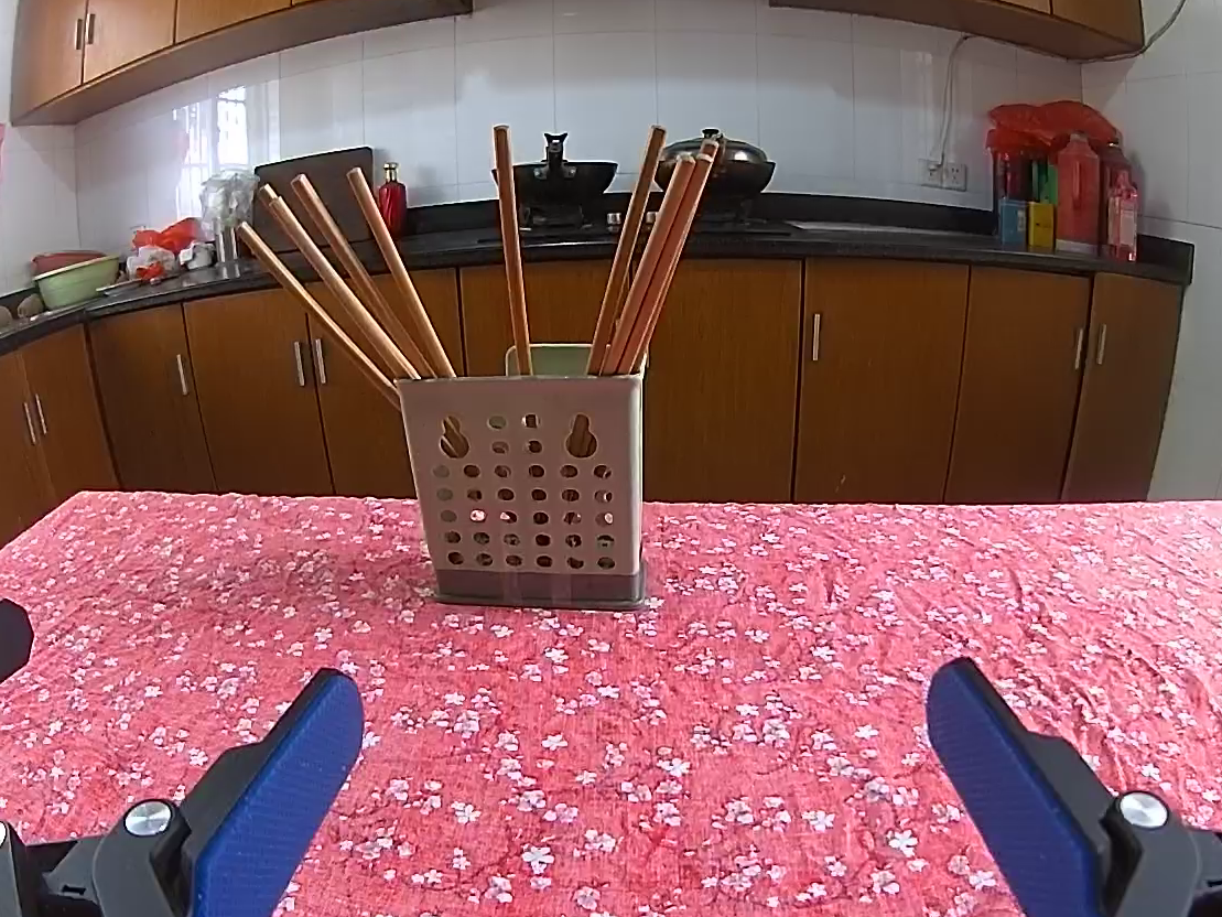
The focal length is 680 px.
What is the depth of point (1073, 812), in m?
0.062
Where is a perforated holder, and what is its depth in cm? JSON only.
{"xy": [528, 467], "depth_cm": 36.0}
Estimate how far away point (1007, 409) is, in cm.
154.6
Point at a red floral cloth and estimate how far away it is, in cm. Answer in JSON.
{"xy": [645, 899], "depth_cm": 21.5}
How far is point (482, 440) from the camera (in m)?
0.353
